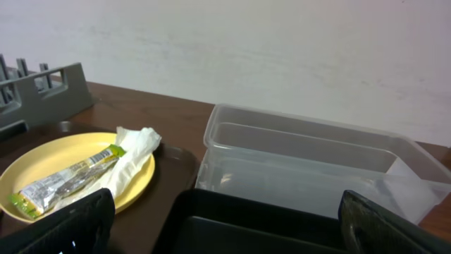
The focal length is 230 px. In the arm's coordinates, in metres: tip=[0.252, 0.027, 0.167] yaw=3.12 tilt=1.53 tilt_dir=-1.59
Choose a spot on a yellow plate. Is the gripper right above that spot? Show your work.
Yellow plate: at (68, 150)
Where the gripper would land: below the image
Offset right in the image ~ -0.237 m
Offset up in the image ~ 0.235 m
Image right, in the arm's axes = (cos(yaw), sin(yaw)) = (cos(3.12), sin(3.12)) = (-1.000, 0.022)
Image up, in the arm's axes = (-sin(yaw), cos(yaw)) = (-0.022, -1.000)
Move = offset right * image right + offset up * image up = -0.237 * (-1.000, 0.022) + 0.235 * (-0.022, -1.000) = (0.232, -0.240) m
Goal = tip + move = (0.252, 0.027) + (0.232, -0.240) = (0.484, -0.213) m
Distance to move = sqrt(0.232**2 + (-0.240)**2) = 0.334 m
Lined up (within 0.02 m)? 0.334 >= 0.02, so no
